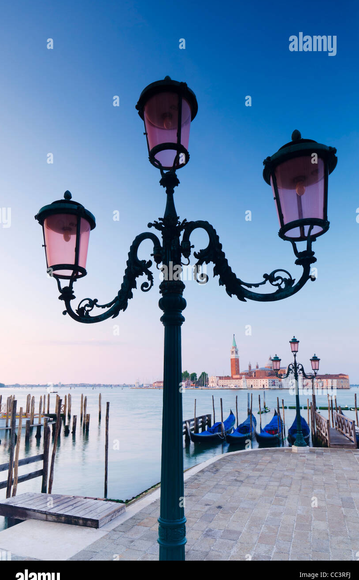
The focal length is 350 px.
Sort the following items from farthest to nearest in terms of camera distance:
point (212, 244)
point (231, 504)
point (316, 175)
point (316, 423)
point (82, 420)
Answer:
1. point (82, 420)
2. point (316, 423)
3. point (231, 504)
4. point (212, 244)
5. point (316, 175)

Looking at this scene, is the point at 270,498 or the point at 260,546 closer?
the point at 260,546

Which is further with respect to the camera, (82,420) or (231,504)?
(82,420)

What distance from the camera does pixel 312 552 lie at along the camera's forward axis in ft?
14.2

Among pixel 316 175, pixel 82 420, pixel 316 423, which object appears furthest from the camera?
pixel 82 420

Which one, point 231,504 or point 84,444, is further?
point 84,444

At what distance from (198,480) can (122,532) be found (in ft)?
10.6

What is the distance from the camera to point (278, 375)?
14656 millimetres

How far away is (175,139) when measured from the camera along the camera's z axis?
2534 millimetres

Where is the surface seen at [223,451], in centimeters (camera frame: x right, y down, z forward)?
(243, 883, 1922)

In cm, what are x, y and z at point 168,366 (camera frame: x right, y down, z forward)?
(-8, 54, 250)

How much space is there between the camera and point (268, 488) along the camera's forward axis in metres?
7.07

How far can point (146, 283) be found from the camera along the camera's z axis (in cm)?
279

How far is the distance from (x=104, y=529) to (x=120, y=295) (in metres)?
4.16

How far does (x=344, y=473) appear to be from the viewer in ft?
27.5

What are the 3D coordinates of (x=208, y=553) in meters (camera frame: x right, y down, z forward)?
(0.35, 3.18, 4.24)

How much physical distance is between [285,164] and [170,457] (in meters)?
2.10

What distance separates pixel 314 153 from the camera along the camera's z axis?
87.6 inches

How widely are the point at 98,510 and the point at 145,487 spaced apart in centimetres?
968

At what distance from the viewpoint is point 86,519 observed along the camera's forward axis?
5.28 m

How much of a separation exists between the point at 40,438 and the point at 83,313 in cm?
2579

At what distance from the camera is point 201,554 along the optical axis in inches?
166

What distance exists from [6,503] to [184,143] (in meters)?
6.41
